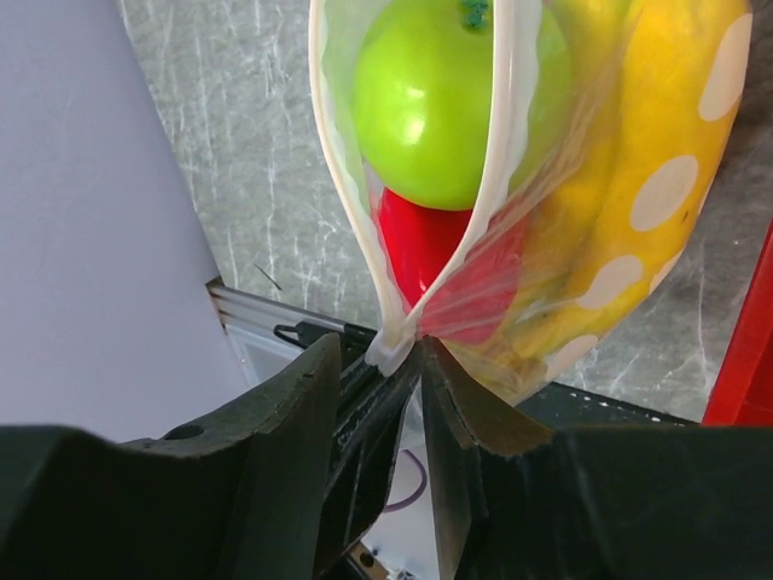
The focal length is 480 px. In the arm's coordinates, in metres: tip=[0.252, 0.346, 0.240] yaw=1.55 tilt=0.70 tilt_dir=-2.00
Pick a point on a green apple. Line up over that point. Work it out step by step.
Green apple: pixel (423, 73)
Where the gripper would land: (403, 326)
Error right in the picture ≈ -0.015 m, ignoring height (the point only appears right of the landing spot because of the viewpoint)
Error up in the picture ≈ 0.073 m
Picture right, in the arm's axes = (cos(yaw), sin(yaw)) = (cos(1.55), sin(1.55)) = (0.021, 1.000)
Picture up, in the arm's axes = (-sin(yaw), cos(yaw)) = (-1.000, 0.021)
Move = error right · picture right + error up · picture up = -0.015 · (0.021, 1.000) + 0.073 · (-1.000, 0.021) = (-0.073, -0.013) m
Goal = tip + move = (0.252, 0.346) + (-0.073, -0.013) = (0.179, 0.333) m
Distance to move = √((-0.073)² + (-0.013)²) = 0.074 m
Lined up to begin with (within 0.02 m)? 0.074 ≥ 0.02, so no
